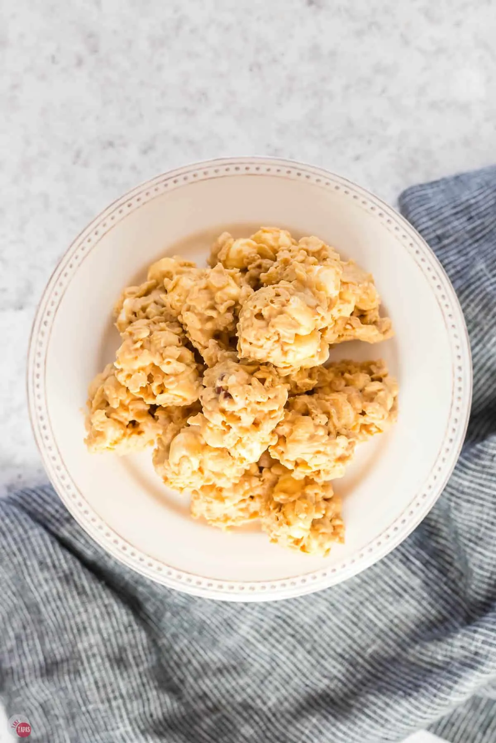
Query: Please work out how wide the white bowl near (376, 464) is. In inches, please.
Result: Best guess: 8.7 inches.
